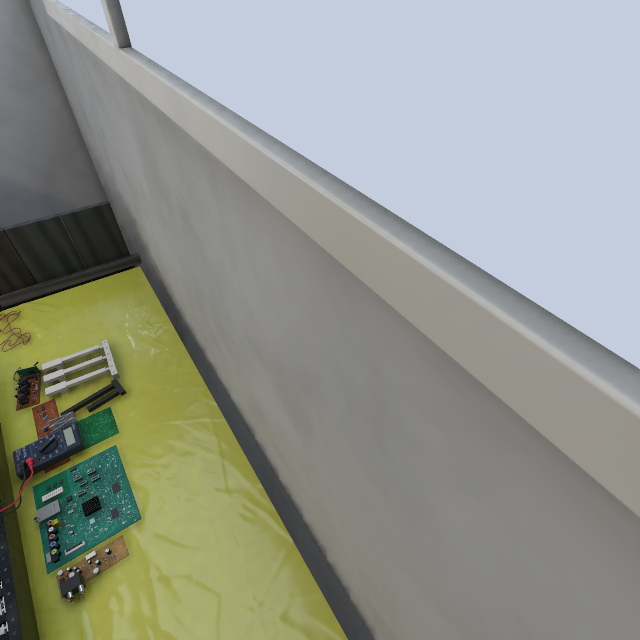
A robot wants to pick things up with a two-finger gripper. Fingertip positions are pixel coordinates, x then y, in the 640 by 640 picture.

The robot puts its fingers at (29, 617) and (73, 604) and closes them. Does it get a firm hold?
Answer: No

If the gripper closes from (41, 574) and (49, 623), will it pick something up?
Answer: No

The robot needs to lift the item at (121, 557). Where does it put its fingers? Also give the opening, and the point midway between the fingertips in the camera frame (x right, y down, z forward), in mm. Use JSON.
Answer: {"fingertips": [[73, 556], [82, 606]], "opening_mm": 89, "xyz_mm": [-419, 451, 700]}

